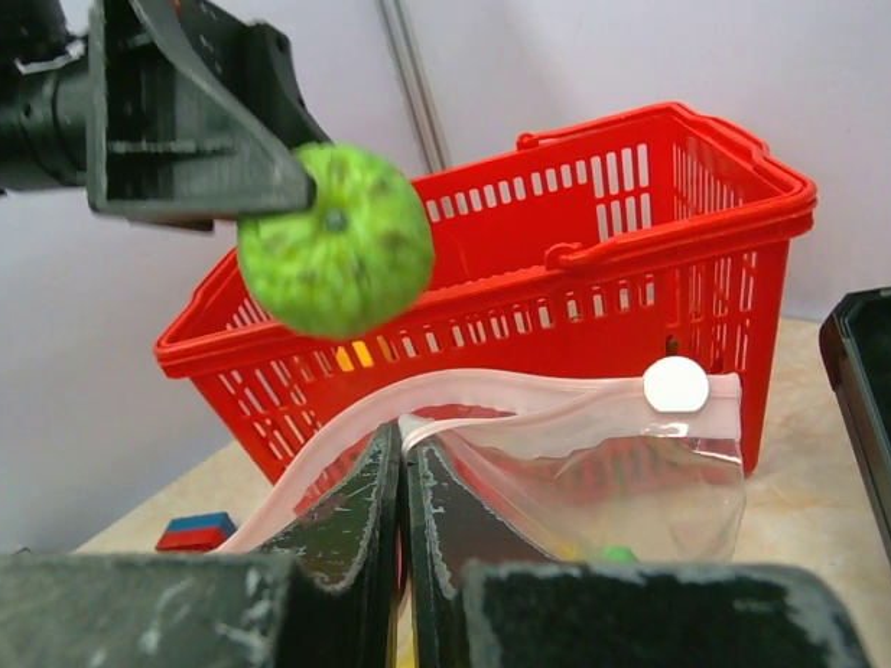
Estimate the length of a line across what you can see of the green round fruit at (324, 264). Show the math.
Actual span ≈ 7.2 cm
Opposite edges: (280, 320), (399, 172)
Span in pixels = √((399 − 280)² + (320 − 172)²) = 190 px
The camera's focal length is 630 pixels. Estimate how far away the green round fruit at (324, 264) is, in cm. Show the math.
Distance = focal length × actual span ÷ span in pixels = 630 × 7.2 ÷ 190 = 23.9 cm
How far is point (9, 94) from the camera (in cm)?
27.8
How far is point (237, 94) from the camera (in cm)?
29.3
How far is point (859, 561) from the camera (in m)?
0.41
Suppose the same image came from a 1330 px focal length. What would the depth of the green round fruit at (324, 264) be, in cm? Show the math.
Distance = focal length × actual span ÷ span in pixels = 1330 × 7.2 ÷ 190 = 50.4 cm
